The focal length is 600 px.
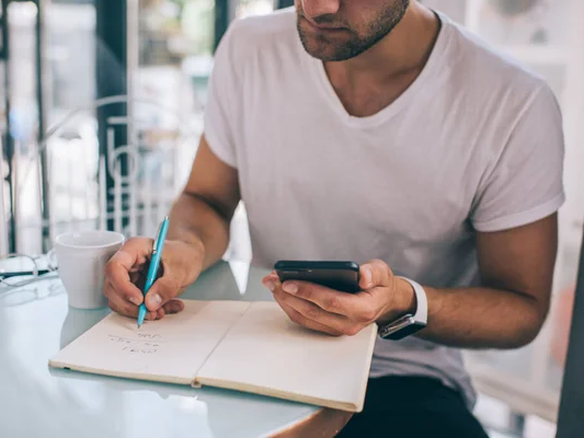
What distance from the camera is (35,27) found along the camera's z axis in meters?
2.60

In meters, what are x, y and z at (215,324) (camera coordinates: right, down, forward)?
(-0.10, 0.14, 0.82)

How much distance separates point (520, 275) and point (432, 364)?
23 centimetres

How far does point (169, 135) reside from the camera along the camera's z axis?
3041 mm

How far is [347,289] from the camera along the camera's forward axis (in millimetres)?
797

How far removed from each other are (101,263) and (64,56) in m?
2.19

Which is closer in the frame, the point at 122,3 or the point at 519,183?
the point at 519,183

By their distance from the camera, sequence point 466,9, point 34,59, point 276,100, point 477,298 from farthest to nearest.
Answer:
point 34,59
point 466,9
point 276,100
point 477,298

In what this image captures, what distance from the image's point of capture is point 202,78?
131 inches

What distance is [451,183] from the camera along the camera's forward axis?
113cm

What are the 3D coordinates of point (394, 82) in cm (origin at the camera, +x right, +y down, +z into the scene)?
(20, -27, 119)

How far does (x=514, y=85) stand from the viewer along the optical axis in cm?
112

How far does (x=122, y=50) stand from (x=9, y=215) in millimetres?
960

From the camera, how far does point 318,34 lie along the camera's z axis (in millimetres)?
1047

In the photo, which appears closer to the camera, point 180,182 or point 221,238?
point 221,238

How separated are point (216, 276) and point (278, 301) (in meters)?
0.31

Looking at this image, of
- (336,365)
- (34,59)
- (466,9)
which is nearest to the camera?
(336,365)

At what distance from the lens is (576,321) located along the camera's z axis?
1221 millimetres

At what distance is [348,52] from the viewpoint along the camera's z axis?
106cm

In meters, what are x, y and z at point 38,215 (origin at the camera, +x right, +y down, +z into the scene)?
(-0.93, -0.01, 2.22)

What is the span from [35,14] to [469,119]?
7.10ft

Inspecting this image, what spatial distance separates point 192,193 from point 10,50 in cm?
163
